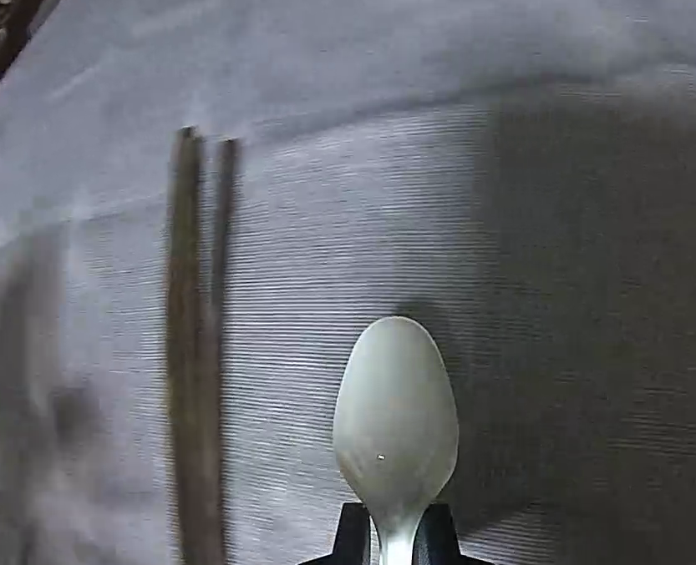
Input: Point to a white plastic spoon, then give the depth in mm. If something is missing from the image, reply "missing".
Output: (396,430), 111 mm
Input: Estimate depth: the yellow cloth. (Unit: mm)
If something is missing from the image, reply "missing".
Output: missing
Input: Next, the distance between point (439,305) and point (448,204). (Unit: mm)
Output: 28 mm
